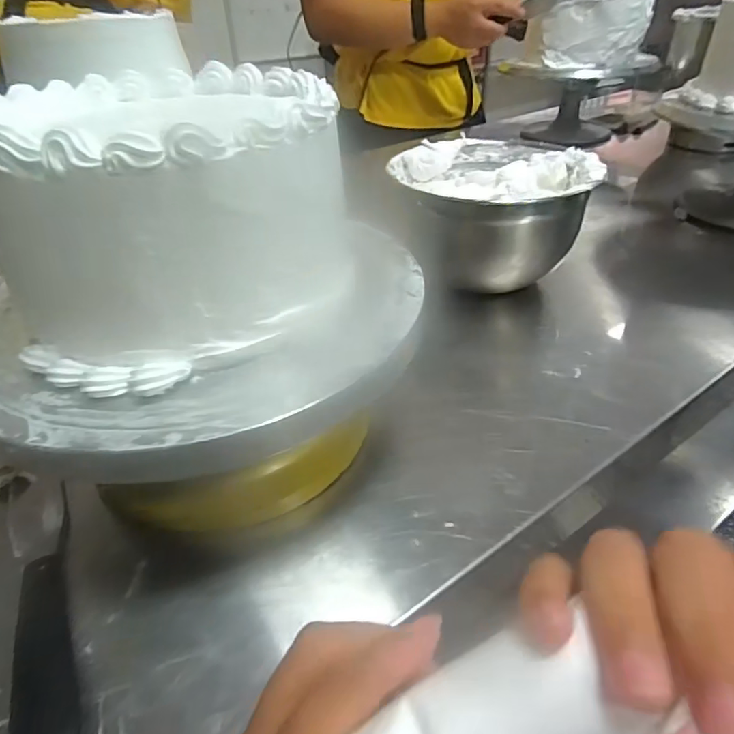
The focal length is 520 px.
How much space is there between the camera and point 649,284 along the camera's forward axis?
1146 millimetres

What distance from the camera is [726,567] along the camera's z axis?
0.146 metres

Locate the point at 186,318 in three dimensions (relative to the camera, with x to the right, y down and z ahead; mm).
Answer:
(-88, -24, 253)

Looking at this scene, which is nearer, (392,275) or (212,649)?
(212,649)

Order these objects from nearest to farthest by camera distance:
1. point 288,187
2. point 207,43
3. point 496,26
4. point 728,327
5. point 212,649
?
point 288,187
point 212,649
point 496,26
point 728,327
point 207,43

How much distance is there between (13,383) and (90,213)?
0.379 ft

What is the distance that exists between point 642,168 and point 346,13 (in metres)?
0.681

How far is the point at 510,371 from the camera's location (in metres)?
0.611

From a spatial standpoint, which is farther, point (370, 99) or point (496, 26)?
point (370, 99)

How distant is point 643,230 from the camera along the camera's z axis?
1.102 metres

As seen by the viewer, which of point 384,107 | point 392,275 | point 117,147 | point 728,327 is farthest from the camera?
point 384,107

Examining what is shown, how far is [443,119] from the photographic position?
1194 mm

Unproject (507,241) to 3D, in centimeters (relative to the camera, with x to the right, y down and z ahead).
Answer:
(14.0, -12.5, 51.6)

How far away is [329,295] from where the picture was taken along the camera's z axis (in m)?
0.289

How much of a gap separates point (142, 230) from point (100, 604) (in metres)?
0.216

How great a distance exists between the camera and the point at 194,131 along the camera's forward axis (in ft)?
0.691

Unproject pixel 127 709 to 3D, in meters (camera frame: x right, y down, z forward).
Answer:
(-0.116, 0.166, 0.251)

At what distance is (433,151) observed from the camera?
577 mm

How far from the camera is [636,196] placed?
107.4cm

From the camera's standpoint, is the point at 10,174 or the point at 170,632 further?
the point at 170,632

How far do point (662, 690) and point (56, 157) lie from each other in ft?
0.861

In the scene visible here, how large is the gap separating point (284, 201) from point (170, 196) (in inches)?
2.15

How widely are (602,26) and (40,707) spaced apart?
3.598 feet
